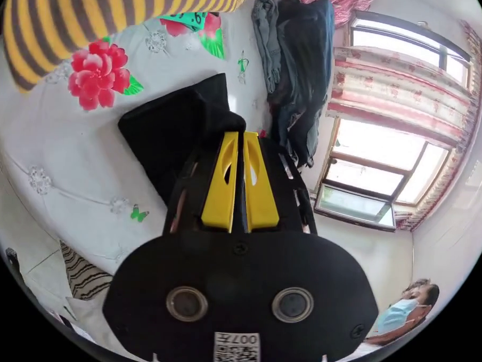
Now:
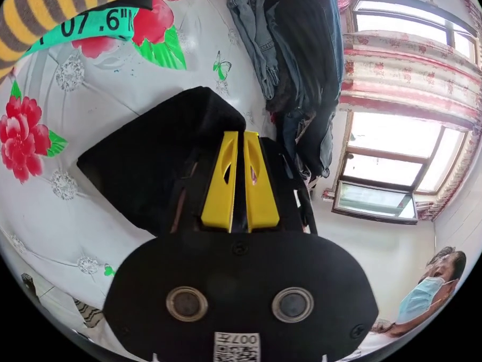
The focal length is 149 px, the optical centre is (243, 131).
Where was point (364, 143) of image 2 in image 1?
[347, 151]
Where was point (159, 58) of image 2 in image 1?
[210, 47]
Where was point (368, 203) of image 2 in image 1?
[348, 207]
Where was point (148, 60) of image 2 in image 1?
[204, 47]
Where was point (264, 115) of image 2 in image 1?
[265, 105]
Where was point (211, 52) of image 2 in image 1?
[238, 50]
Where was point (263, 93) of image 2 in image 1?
[266, 87]
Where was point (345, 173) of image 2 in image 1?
[328, 177]
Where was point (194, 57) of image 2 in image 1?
[229, 52]
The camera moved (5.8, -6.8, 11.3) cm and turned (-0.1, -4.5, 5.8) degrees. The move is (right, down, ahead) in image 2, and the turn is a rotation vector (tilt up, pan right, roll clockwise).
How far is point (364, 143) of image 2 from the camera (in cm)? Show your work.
Match in image 1: (347, 151)
Lens distortion: too large to triangulate
Depth ≈ 193.7 cm
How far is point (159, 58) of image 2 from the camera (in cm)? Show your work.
Match in image 1: (210, 47)
Lens distortion: too large to triangulate
Depth ≈ 18.9 cm
